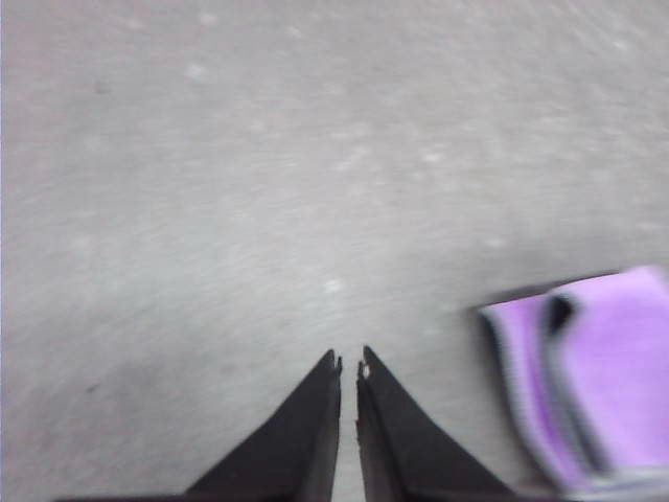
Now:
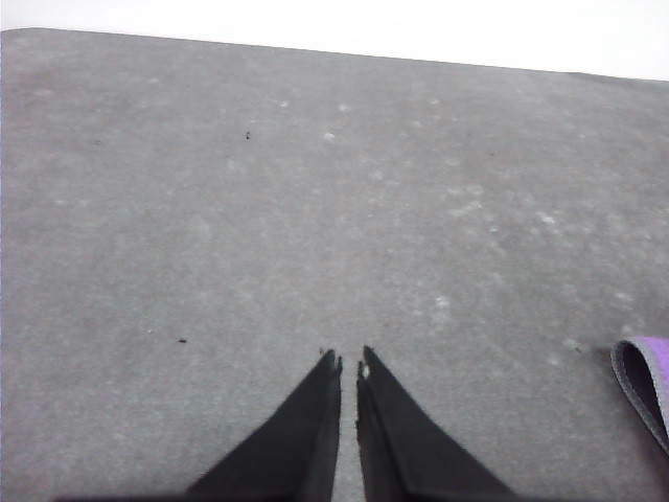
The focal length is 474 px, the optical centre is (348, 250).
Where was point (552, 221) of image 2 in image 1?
[434, 158]
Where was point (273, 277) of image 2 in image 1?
[163, 296]
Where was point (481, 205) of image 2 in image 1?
[365, 150]
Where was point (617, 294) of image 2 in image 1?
[489, 242]
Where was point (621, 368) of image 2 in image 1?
[485, 331]
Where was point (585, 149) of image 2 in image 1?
[472, 43]
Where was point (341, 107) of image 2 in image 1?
[202, 18]
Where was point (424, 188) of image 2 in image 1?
[308, 137]
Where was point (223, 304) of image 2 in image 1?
[118, 342]
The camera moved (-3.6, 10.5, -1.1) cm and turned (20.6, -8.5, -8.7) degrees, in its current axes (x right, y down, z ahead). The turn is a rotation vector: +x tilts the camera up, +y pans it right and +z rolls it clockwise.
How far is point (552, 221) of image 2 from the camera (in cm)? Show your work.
Same point in image 1: (434, 158)
Lens distortion: small
Corrected for the turn = (434, 158) rotated by (-20.6, 8.5, 8.7) degrees = (510, 350)
Parallax in y = 350 - 221 = 129 px
Pixels from centre = 350 - 250 = 100 px
Depth = (focal length * move down - pixels from centre * move ahead) / parallax = (474 * 10.5 - 100 * (-1.1)) / 129 = (4977 - (-110)) / 129 = 5087 / 129 = 39.4 cm
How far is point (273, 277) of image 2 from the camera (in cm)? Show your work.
Same point in image 1: (163, 296)
Lens distortion: small
Corrected for the turn = (163, 296) rotated by (-20.6, 8.5, 8.7) degrees = (209, 449)
Parallax in y = 449 - 277 = 172 px
Pixels from centre = 449 - 250 = 199 px
Depth = (focal length * move down - pixels from centre * move ahead) / parallax = (474 * 10.5 - 199 * (-1.1)) / 172 = (4977 - (-218.9)) / 172 = 5195.9 / 172 = 30.2 cm
